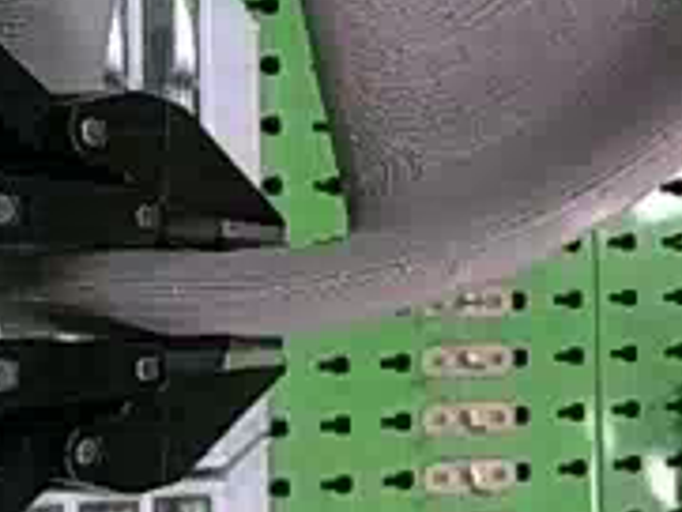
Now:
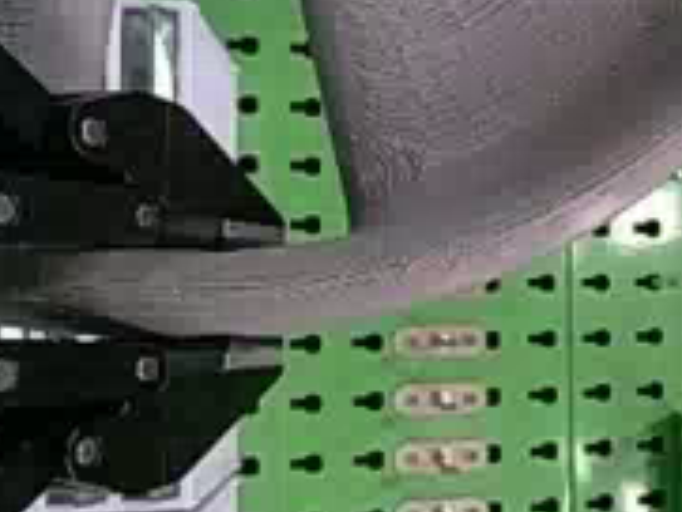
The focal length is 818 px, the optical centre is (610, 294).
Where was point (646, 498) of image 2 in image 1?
[674, 460]
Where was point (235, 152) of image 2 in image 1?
[255, 118]
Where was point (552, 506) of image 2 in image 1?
[579, 468]
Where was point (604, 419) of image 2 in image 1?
[632, 380]
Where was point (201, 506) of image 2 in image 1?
[232, 464]
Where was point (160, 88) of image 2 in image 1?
[181, 48]
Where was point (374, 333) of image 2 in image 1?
hidden
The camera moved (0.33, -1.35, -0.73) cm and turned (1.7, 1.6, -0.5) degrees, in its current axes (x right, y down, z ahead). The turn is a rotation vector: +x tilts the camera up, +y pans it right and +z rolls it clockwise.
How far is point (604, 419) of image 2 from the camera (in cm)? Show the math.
Match in image 1: (632, 380)
Lens distortion: small
With the camera's turn undone = (632, 380) rotated by (-1.7, -1.6, 0.5) degrees = (608, 405)
Parallax in y = 405 − 419 = -14 px
Pixels from centre = 405 − 294 = 111 px
Depth = (focal length × move down − pixels from centre × move ahead) ÷ parallax = (818 × (-1.35) − 111 × (-0.73)) ÷ (-14) = (-1104.3 − (-81.03)) ÷ (-14) = -1023.27 ÷ (-14) = 73.1 cm
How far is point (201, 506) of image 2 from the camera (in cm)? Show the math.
Match in image 1: (232, 464)
Lens distortion: small
With the camera's turn undone = (232, 464) rotated by (-1.7, -1.6, 0.5) degrees = (200, 488)
Parallax in y = 488 − 506 = -18 px
Pixels from centre = 488 − 294 = 194 px
Depth = (focal length × move down − pixels from centre × move ahead) ÷ parallax = (818 × (-1.35) − 194 × (-0.73)) ÷ (-18) = (-1104.3 − (-141.62)) ÷ (-18) = -962.68 ÷ (-18) = 53.5 cm
